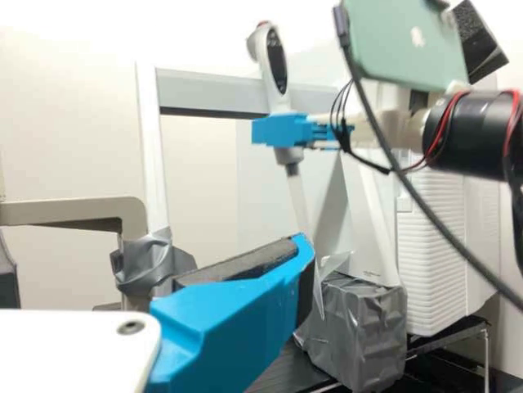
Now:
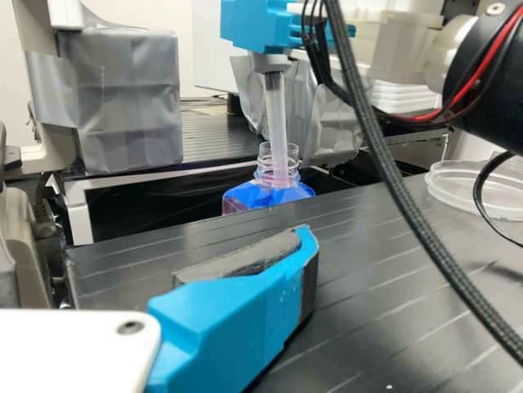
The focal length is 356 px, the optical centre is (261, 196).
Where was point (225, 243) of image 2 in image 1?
out of view
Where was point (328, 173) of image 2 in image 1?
hidden
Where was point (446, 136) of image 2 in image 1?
[484, 331]
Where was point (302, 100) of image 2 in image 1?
[345, 336]
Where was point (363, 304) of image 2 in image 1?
out of view
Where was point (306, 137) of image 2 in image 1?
[353, 372]
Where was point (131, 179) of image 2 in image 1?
out of view
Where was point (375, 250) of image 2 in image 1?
out of view
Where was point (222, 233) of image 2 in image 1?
out of view
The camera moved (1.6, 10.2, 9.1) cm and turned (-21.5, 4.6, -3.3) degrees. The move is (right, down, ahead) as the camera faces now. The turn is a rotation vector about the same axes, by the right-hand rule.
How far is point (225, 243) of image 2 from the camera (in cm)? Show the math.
Same point in image 1: out of view, so can't triangulate
Depth by eye: about 21.0 cm
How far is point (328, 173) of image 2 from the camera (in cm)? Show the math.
Same point in image 1: hidden, so can't triangulate
Depth by eye: about 86.4 cm
